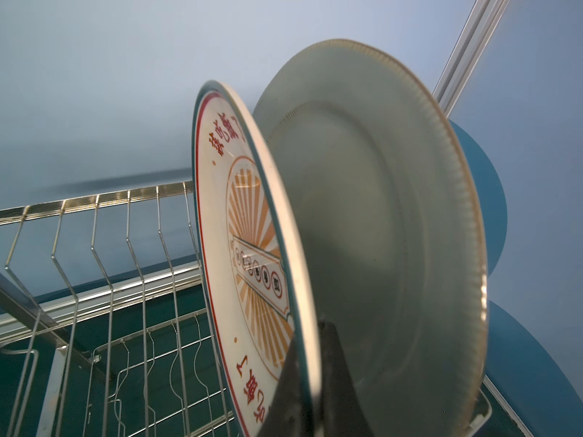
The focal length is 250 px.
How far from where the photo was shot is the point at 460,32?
0.389 metres

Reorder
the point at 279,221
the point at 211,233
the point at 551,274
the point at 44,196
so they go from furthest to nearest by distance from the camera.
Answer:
the point at 551,274, the point at 44,196, the point at 211,233, the point at 279,221

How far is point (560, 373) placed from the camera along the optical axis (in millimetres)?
409

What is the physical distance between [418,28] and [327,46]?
0.381 metres

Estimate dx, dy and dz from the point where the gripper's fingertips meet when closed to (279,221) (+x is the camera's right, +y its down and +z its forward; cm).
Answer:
(-0.7, -4.3, -2.7)

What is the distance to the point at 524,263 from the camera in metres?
0.421

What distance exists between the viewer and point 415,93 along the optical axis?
2.85 inches

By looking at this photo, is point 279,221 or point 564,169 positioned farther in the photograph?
point 564,169

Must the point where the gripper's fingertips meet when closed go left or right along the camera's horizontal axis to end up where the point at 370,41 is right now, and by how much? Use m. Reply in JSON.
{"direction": "right", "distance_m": 0.111}

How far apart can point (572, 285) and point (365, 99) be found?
517mm

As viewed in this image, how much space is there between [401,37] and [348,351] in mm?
421

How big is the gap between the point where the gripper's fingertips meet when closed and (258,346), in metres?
0.095

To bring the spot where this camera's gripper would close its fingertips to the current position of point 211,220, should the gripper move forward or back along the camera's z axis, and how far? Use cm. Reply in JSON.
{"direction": "forward", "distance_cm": 10.8}

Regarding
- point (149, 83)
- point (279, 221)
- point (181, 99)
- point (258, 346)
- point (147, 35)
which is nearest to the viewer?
point (279, 221)

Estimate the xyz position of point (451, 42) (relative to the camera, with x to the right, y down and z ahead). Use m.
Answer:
(0.281, -0.289, 0.395)

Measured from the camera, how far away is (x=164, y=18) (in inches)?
9.45

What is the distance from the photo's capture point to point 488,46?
1.271ft

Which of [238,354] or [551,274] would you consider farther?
[551,274]

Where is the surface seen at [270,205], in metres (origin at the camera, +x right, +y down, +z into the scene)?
(-0.006, -0.004, 0.077)

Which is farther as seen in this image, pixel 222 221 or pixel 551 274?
pixel 551 274

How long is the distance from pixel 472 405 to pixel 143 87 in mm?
354

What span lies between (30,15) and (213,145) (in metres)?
0.215

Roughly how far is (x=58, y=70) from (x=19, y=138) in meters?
0.086

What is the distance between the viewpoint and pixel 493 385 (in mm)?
478

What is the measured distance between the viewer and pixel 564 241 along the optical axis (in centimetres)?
36.3

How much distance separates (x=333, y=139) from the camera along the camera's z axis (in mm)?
113

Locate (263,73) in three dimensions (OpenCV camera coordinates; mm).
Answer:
(-37, -180, 313)
